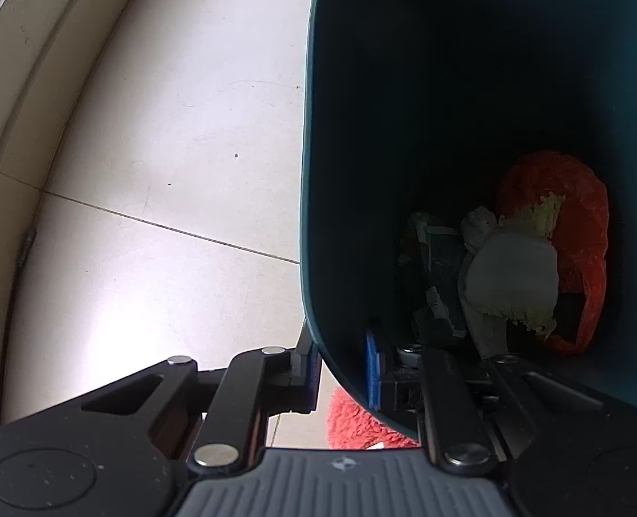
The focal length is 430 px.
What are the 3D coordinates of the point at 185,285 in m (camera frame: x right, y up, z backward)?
(-0.149, -0.031, -0.459)

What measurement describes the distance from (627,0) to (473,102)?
143 mm

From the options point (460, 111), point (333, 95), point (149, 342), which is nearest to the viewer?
point (333, 95)

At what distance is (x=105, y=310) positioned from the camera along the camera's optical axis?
1.578ft

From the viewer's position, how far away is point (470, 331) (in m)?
0.33

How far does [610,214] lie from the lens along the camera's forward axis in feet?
0.91

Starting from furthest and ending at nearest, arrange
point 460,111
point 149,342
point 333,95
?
point 149,342 → point 460,111 → point 333,95

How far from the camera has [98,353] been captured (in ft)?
1.55

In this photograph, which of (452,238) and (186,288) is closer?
(452,238)

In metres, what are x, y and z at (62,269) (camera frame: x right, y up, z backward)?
(-0.354, -0.020, -0.513)

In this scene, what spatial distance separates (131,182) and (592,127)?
511 mm

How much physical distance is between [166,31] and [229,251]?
373 millimetres

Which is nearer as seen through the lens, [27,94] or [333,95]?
[333,95]

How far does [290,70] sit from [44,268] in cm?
43.9

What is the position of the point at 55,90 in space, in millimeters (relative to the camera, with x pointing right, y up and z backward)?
(-409, 250, -528)

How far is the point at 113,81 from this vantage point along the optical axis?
1.826ft

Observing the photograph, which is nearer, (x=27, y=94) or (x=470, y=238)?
(x=470, y=238)

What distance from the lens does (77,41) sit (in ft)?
1.75

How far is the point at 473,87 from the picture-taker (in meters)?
0.27

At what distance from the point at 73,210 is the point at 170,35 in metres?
0.29

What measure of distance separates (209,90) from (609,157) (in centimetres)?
45.6

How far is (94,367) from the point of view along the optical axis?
0.47 metres

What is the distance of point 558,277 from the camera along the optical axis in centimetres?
29.7
